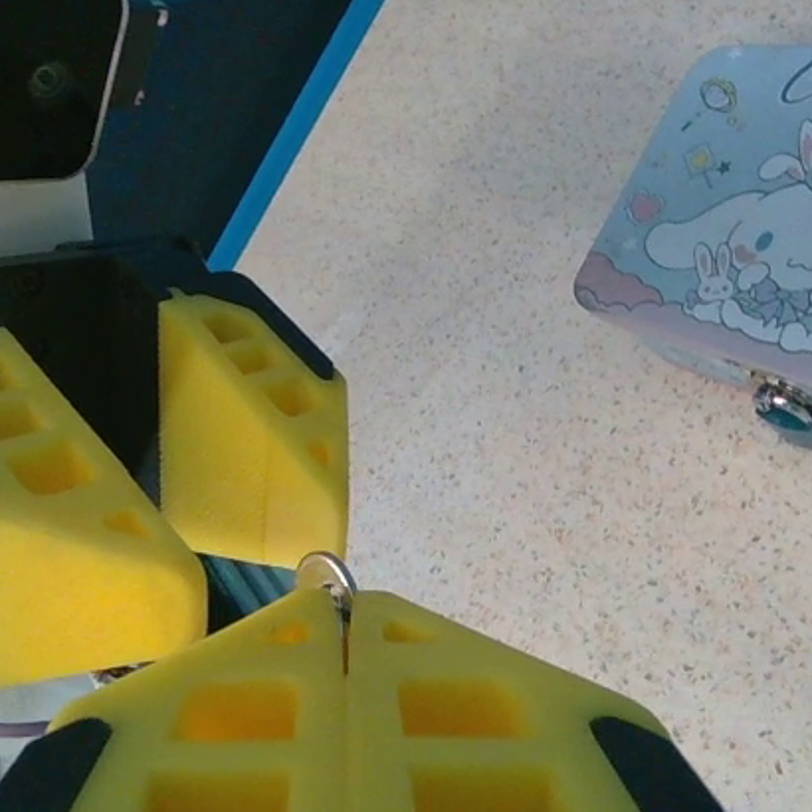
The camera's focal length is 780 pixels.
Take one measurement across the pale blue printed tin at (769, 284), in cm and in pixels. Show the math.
Physical size ≈ 15.2 cm
Edge pixels: (769, 46), (769, 418)
Size in pixels = 418 − 46 = 372 px
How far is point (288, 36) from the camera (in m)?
0.796
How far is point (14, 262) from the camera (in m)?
0.156
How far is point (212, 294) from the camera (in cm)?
16.6
